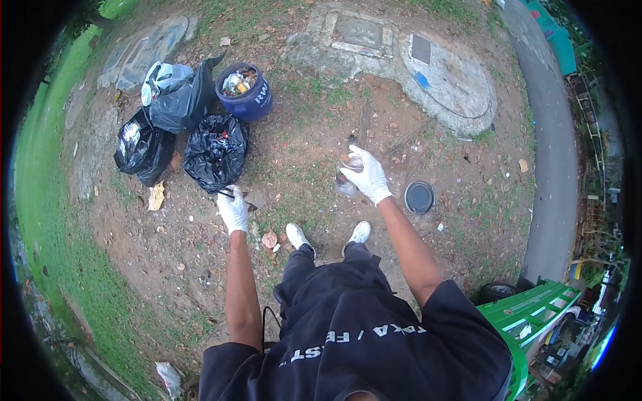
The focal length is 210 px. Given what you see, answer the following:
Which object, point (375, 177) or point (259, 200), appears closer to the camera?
point (375, 177)

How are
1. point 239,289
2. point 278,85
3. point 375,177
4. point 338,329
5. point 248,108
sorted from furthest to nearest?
point 278,85 → point 248,108 → point 375,177 → point 239,289 → point 338,329

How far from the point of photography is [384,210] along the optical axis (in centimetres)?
50.5

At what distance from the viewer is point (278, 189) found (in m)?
1.482

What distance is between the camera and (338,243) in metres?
1.539

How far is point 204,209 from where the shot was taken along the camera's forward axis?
4.853 feet

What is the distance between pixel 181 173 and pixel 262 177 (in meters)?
0.776

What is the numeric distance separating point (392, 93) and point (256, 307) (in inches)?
68.93

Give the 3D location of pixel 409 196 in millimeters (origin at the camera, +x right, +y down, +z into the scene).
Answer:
(671, -75, 1512)

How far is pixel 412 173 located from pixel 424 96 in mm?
702

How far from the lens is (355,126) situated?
148.2 cm

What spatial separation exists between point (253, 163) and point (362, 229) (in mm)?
951

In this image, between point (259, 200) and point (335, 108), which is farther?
point (335, 108)

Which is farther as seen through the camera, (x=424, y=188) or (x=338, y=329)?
(x=424, y=188)

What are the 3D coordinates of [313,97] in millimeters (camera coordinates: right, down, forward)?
(-79, -848, 1442)

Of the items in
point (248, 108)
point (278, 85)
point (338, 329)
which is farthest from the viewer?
point (278, 85)

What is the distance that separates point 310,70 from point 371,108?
579mm

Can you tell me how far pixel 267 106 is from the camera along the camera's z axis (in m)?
1.239

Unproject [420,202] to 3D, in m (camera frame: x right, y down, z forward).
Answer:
(0.778, -0.028, 1.534)

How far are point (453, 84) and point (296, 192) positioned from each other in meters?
1.838

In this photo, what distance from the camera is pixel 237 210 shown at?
1.676 ft

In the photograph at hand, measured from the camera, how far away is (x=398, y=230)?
0.468 metres

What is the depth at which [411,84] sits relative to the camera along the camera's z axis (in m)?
1.417
